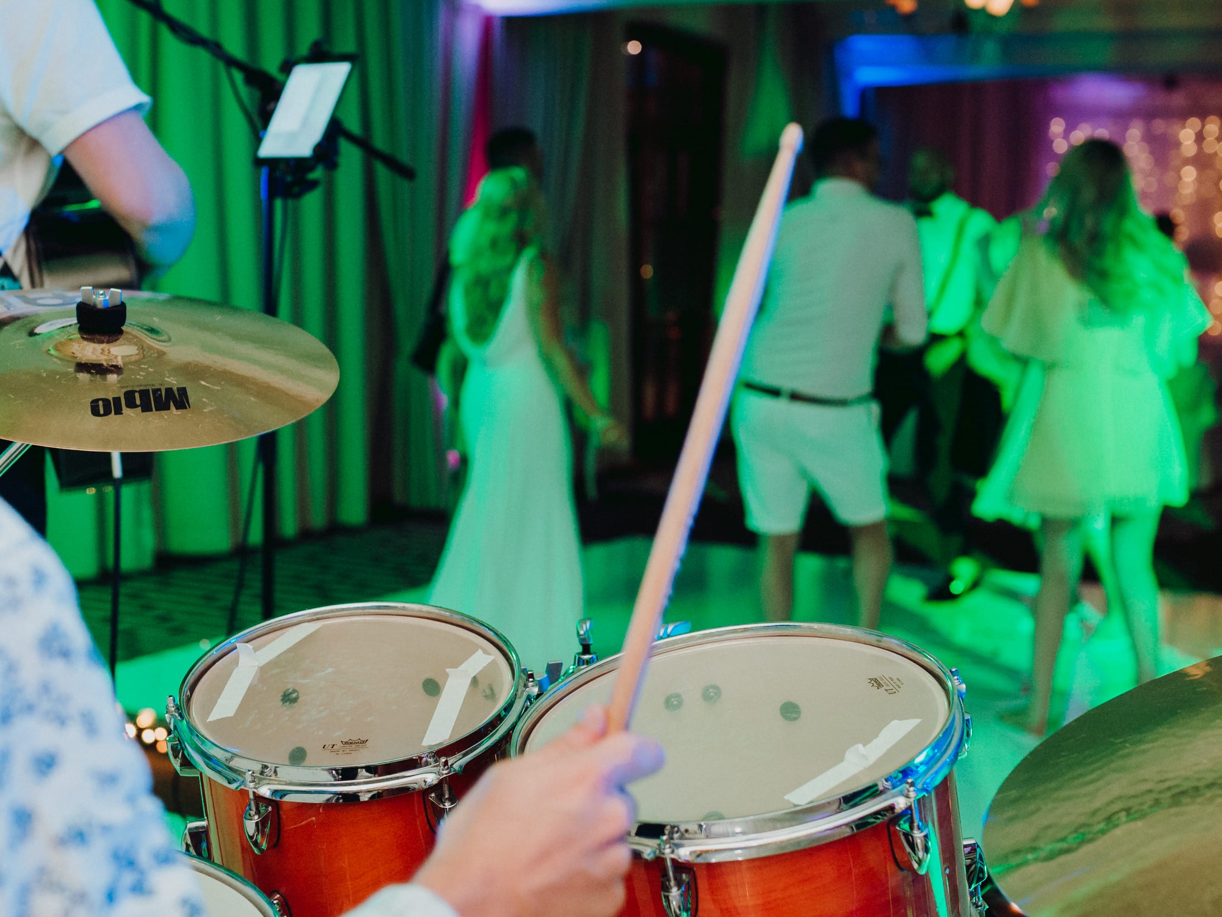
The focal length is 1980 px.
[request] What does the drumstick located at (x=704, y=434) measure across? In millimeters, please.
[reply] About 15 mm.
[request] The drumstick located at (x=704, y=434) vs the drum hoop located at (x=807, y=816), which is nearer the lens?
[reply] The drumstick.
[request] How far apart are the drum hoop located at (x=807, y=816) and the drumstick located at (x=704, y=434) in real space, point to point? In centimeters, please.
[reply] About 55.0 cm.
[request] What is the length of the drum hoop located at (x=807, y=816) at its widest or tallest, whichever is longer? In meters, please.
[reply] About 0.328 m.
